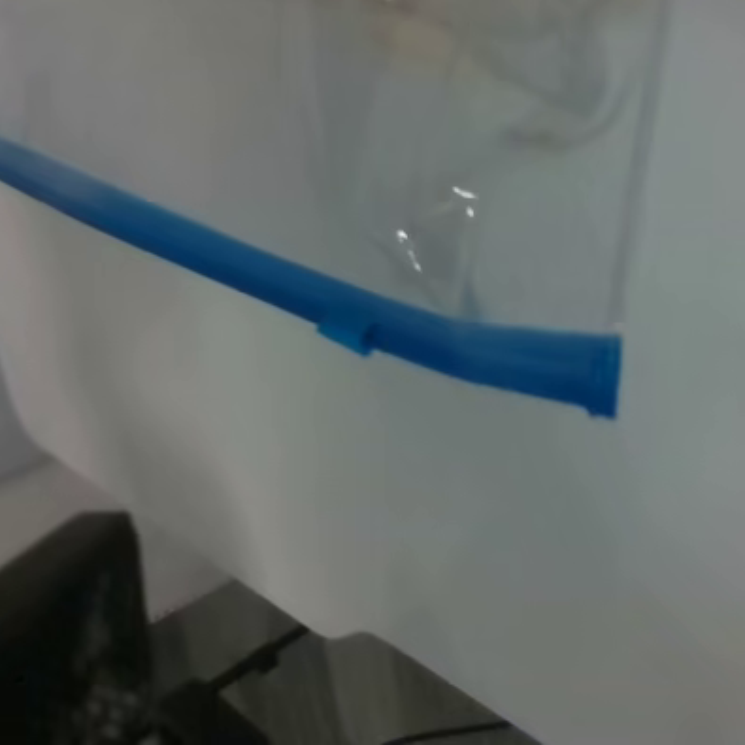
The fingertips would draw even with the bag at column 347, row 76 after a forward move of 26.2 cm.
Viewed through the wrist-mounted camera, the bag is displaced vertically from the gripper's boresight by 0.2 cm up.
